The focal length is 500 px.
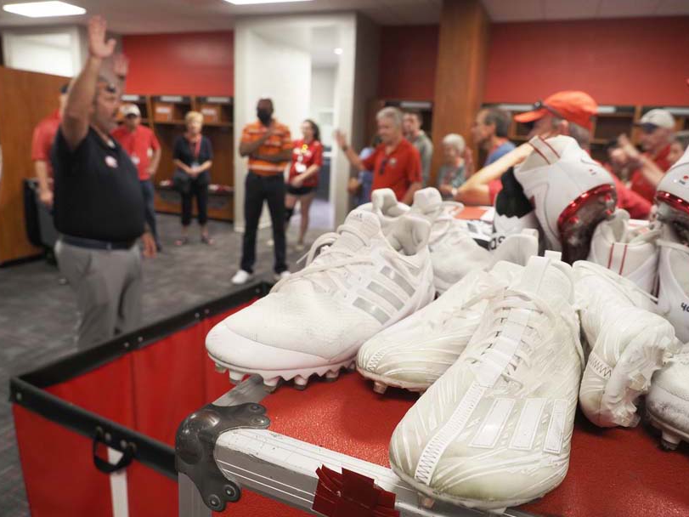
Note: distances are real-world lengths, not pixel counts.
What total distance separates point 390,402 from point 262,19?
7493mm

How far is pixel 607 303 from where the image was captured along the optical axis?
704mm

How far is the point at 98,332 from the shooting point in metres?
2.40

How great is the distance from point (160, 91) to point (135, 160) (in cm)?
432

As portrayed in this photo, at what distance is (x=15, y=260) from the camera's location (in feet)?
16.7

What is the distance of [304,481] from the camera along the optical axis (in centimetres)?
56

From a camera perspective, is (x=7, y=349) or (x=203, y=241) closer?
(x=7, y=349)

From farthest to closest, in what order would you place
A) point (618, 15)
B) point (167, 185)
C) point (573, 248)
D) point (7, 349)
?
point (167, 185) → point (618, 15) → point (7, 349) → point (573, 248)

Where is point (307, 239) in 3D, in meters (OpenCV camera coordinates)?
(-0.53, -0.28, 7.27)

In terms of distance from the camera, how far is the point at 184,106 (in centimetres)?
894

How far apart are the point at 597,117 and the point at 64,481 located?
7.50 m

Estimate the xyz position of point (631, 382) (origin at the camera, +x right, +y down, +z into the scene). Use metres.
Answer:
(0.33, 0.14, 0.58)

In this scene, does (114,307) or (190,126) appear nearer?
(114,307)

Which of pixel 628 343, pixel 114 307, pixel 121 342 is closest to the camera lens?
pixel 628 343

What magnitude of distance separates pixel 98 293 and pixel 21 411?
3.73 ft

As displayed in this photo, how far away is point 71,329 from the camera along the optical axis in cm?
351

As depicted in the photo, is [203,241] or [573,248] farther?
[203,241]

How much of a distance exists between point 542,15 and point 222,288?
5487mm

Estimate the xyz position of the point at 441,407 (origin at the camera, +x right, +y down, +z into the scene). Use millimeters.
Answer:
(102, 157, 528)

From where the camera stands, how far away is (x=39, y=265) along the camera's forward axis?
16.8 ft

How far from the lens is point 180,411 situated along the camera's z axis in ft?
6.39

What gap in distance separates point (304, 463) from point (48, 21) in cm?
687

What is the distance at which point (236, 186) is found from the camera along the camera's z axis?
778 cm
